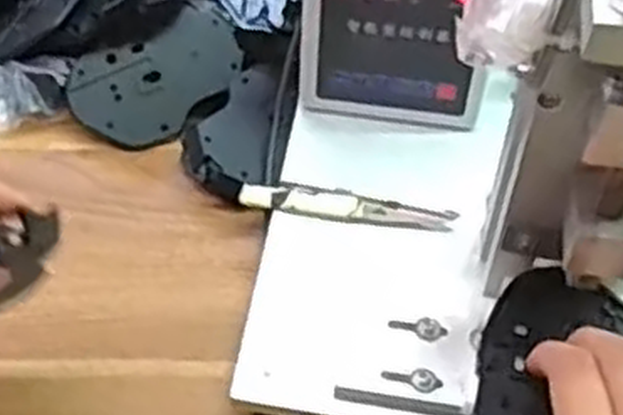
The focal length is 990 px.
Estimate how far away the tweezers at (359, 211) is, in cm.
55.7
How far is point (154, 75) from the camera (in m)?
0.626
